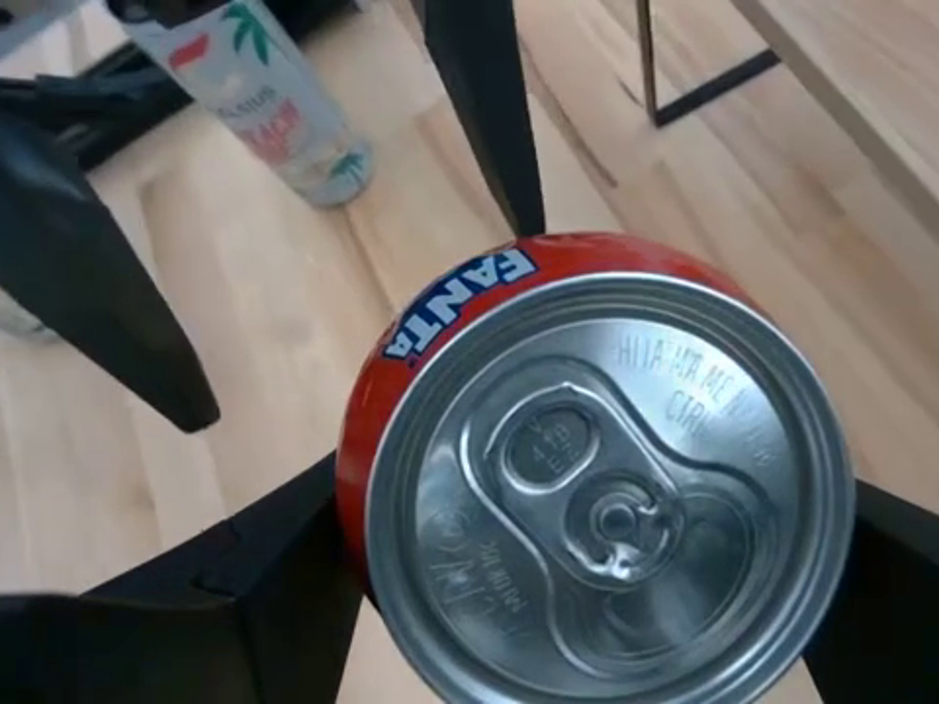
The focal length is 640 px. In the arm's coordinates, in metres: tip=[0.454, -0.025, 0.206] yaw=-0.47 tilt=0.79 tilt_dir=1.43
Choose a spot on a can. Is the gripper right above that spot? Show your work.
Can: pixel (597, 487)
Spot straight below the gripper: (571, 463)
Error right in the image ≈ 0.011 m
Error up in the image ≈ -0.010 m
Image right, in the arm's axes = (cos(yaw), sin(yaw)) = (cos(-0.47), sin(-0.47)) = (0.892, -0.453)
Image up, in the arm's axes = (-sin(yaw), cos(yaw)) = (0.453, 0.892)
Move = error right * image right + error up * image up = 0.011 * (0.892, -0.453) + (-0.010) * (0.453, 0.892) = (0.005, -0.014) m
Target = tip + move = (0.454, -0.025) + (0.005, -0.014) = (0.459, -0.039) m
Length of the move = sqrt(0.005^2 + (-0.014)^2) = 0.015 m
Lined up (within 0.02 m)? 0.015 < 0.02, so yes
